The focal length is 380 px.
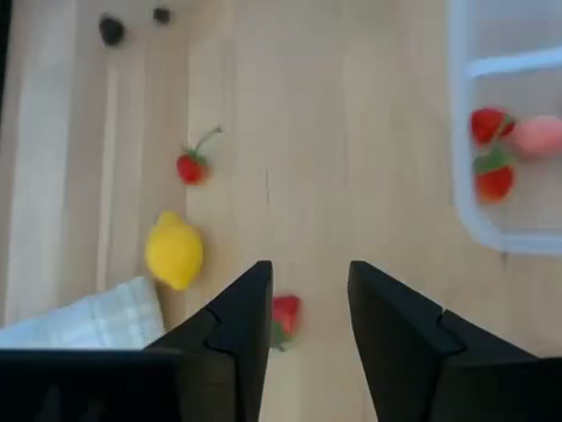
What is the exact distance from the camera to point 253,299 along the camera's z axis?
8.0cm

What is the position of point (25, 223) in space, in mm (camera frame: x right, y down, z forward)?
(-273, 13, 399)

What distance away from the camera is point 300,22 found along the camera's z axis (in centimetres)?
33.5

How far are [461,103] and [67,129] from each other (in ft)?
1.263

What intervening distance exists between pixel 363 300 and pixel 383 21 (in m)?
0.286

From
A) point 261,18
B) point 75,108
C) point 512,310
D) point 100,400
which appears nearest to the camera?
point 100,400

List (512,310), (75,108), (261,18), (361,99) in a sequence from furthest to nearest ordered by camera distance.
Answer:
(75,108) → (261,18) → (361,99) → (512,310)

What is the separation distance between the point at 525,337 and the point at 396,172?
13.8 centimetres

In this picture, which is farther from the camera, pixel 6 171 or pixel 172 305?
pixel 6 171

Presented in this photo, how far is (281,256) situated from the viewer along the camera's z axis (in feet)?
0.999

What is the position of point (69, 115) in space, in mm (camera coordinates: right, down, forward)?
(-230, -104, 408)

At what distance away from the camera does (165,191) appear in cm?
35.0

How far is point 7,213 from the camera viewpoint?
1.344 ft

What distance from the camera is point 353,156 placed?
0.301 metres

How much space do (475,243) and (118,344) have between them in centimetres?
27.6

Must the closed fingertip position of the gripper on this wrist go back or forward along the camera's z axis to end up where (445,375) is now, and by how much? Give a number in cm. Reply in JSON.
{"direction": "back", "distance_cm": 5.1}

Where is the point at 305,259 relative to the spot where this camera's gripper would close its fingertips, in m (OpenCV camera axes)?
(0.009, 0.018, 0.189)

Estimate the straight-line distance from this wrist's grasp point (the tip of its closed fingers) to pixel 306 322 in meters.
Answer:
0.191

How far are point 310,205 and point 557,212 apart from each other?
169 mm

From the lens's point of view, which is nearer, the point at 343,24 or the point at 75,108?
the point at 343,24

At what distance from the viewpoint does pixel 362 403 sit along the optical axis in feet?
0.874

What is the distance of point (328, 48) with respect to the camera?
1.058ft

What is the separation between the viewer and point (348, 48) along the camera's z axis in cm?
31.7

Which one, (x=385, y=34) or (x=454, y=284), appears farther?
(x=385, y=34)

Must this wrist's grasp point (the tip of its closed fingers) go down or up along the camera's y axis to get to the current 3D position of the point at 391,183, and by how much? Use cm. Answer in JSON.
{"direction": "up", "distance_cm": 4.1}

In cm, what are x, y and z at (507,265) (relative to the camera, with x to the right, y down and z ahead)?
(15.2, 3.7, 25.4)

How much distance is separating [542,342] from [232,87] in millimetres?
308
